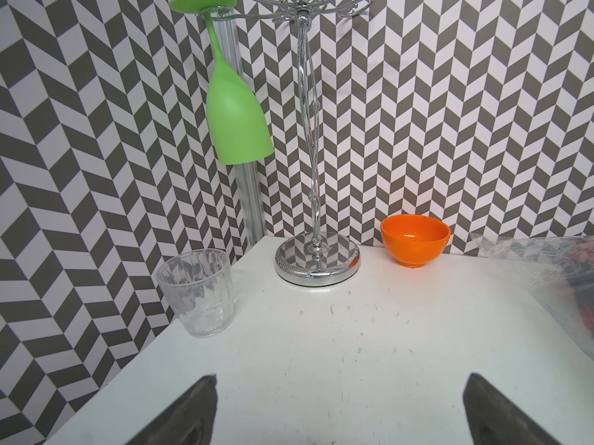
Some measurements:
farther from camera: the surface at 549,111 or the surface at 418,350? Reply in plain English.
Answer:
Looks like the surface at 549,111.
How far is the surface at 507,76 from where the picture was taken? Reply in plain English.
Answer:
About 37.2 cm.
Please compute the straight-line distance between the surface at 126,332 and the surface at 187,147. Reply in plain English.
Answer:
Estimated: 28.6 cm.
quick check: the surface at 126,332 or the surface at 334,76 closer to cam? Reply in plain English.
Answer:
Going with the surface at 126,332.
